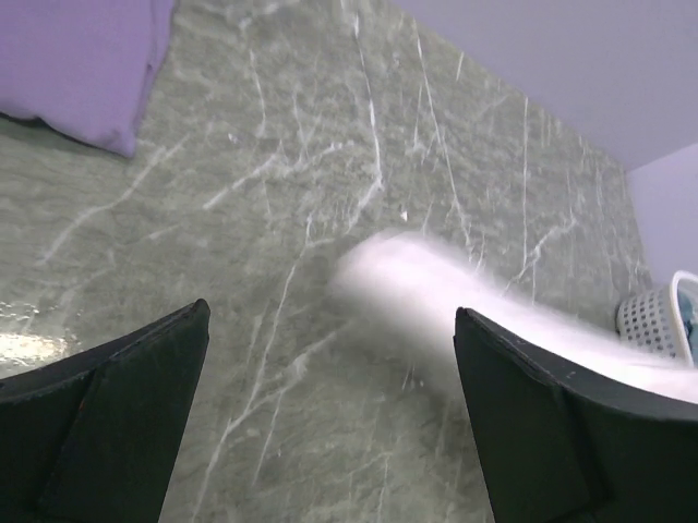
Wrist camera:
Q: Let me know the depth of point (x=334, y=288). (Unit: cm) Tell me briefly.
A: Maybe 34.5 cm.
Q: Let me know the depth of point (x=225, y=142). (Unit: cm) Tell me briefly.
A: Maybe 32.4 cm.
Q: Let me know the depth of point (x=226, y=269). (Unit: cm) Tell me briefly.
A: Maybe 29.6 cm.
Q: Let me know the depth of point (x=298, y=72). (Unit: cm) Tell me briefly.
A: Maybe 39.0 cm.
Q: Let me know the depth of point (x=696, y=238). (Unit: cm) Tell me briefly.
A: Maybe 74.9 cm.
Q: Let me know the depth of point (x=108, y=198). (Unit: cm) Tell me briefly.
A: Maybe 26.4 cm.
Q: Point (x=399, y=441) is less than 60 cm from camera, true? True or false?
A: true
Q: For the log: distance between point (x=334, y=288) and point (x=298, y=72)? (Unit: cm) Tell me briefly.
A: I get 20.4 cm.
